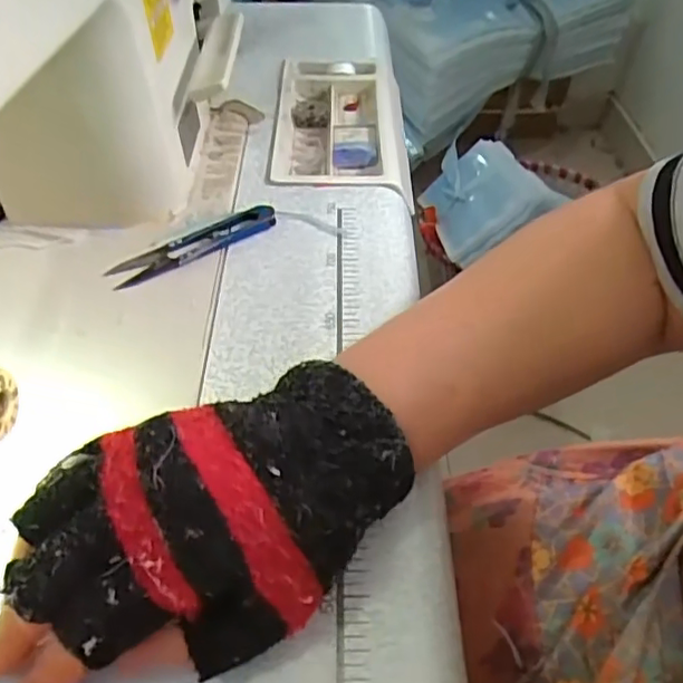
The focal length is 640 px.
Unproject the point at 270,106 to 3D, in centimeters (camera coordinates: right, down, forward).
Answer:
(-5.5, -18.1, 49.2)

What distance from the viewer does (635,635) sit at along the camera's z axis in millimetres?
360

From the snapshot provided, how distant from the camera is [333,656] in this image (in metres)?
0.237

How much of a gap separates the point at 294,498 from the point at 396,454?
0.151 ft

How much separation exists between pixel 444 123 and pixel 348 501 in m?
1.366

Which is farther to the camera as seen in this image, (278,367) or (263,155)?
(263,155)

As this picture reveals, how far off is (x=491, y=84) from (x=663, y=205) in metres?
1.256

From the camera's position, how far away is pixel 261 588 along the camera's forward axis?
0.686 ft

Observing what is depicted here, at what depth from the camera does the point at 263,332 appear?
345mm

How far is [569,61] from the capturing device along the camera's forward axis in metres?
1.475

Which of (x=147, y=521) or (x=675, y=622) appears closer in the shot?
(x=147, y=521)

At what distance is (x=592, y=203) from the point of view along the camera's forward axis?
13.41 inches

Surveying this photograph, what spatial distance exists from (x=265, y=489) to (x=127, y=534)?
0.046 meters

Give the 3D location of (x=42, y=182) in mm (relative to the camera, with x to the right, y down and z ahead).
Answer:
(-181, -96, 387)

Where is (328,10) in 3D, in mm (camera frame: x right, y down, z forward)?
(-12, -319, 616)

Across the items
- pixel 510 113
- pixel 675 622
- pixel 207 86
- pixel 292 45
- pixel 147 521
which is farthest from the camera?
pixel 510 113

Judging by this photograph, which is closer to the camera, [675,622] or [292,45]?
[675,622]

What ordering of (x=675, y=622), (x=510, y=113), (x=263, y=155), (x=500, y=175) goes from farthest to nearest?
(x=510, y=113) → (x=500, y=175) → (x=263, y=155) → (x=675, y=622)

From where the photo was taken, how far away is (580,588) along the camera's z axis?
1.314 ft

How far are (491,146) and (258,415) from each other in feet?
3.445

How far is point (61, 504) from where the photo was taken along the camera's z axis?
22.0 cm

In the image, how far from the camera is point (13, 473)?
306 millimetres

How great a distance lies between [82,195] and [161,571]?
0.273 metres
